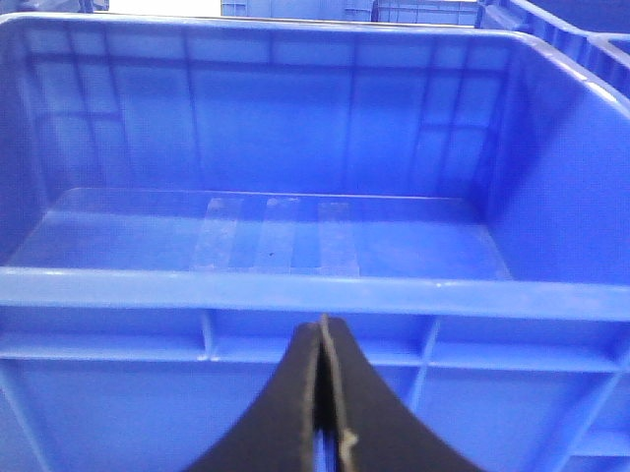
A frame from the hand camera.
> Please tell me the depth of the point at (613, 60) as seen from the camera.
Roughly 34.5 centimeters from the viewpoint.
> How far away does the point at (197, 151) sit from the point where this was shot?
About 43.0 centimeters.
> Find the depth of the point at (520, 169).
Roughly 36.8 centimeters from the viewpoint.
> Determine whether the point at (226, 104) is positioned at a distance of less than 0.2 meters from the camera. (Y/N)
N
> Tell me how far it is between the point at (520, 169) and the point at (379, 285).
Just about 26.5 centimeters.
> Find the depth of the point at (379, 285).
It's 14.7 centimeters away.
